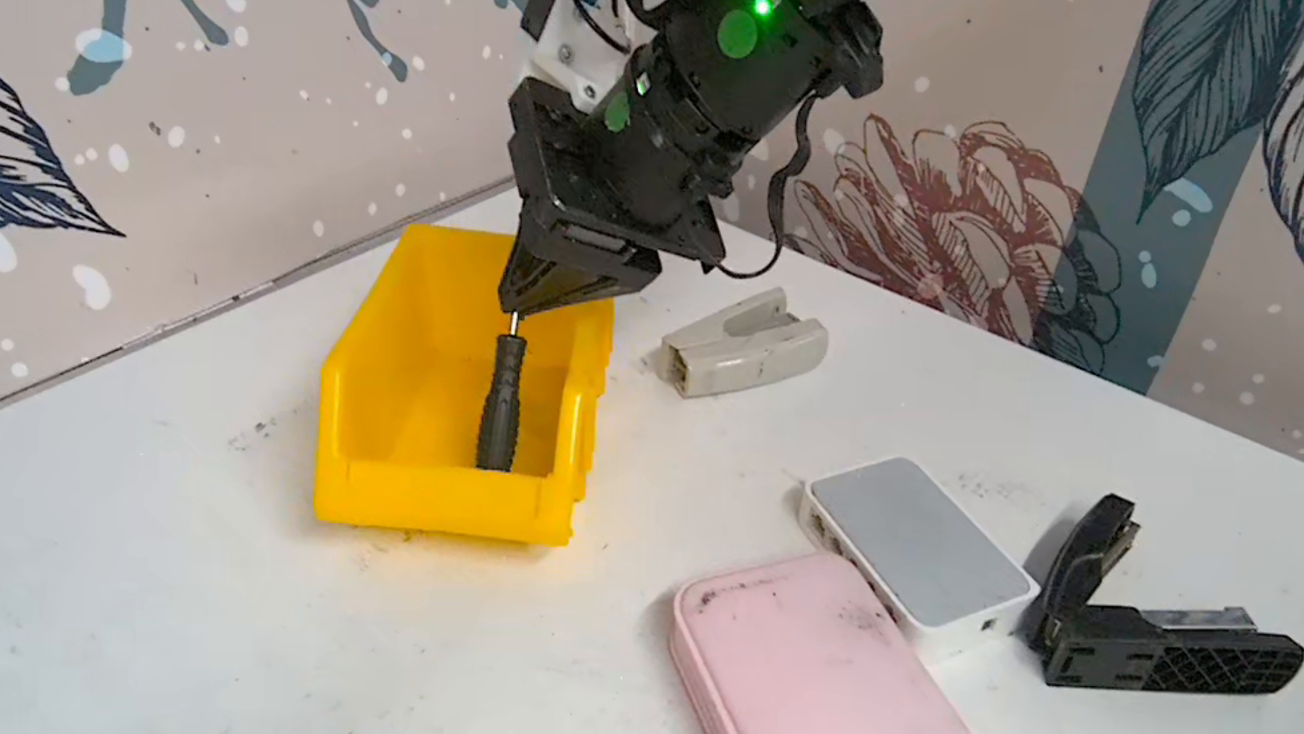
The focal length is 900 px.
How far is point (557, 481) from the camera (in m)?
0.41
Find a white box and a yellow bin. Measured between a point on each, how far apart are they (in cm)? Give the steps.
White box: at (922, 553), depth ≈ 42.7 cm
Yellow bin: at (422, 505), depth ≈ 41.7 cm
Offset in the image plane ≈ 23.6 cm
Depth offset = 42.7 − 41.7 = 1.0 cm
Straight-line distance = √(offset in the image plane² + depth offset²) = √(23.6² + 1.0²) = 23.6 cm
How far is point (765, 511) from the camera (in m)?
0.47
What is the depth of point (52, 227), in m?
0.54
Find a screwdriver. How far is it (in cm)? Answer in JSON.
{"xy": [505, 398], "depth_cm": 44.9}
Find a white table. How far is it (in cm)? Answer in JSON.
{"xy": [48, 723], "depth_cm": 36.2}
